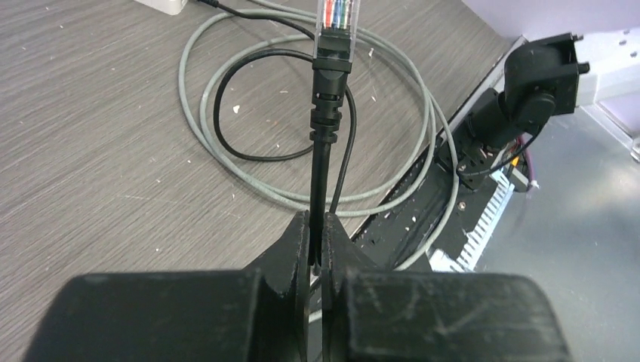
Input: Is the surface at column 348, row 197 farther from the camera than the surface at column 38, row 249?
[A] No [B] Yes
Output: B
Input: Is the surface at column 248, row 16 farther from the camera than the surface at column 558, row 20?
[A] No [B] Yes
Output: A
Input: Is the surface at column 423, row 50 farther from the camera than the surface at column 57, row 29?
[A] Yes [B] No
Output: A
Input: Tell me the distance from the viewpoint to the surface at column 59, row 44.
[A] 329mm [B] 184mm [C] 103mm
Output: A
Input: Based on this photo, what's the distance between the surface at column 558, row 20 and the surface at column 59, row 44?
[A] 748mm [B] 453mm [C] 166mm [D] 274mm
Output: A
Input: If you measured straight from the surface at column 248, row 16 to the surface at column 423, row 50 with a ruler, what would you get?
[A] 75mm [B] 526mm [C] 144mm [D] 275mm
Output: D
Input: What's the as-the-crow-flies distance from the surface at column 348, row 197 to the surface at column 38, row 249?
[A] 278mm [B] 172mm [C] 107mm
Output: A
